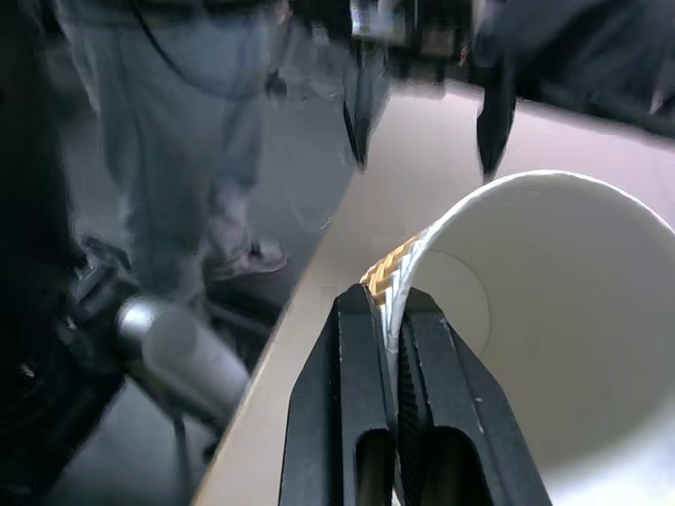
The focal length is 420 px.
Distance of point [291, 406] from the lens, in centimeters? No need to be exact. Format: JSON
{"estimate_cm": 6}

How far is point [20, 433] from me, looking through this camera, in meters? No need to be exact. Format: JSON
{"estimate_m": 0.35}

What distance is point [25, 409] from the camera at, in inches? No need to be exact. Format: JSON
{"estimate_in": 14}

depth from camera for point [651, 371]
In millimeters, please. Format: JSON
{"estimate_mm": 98}

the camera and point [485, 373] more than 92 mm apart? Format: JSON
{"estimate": false}

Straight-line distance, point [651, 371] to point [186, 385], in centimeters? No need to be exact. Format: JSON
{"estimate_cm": 45}

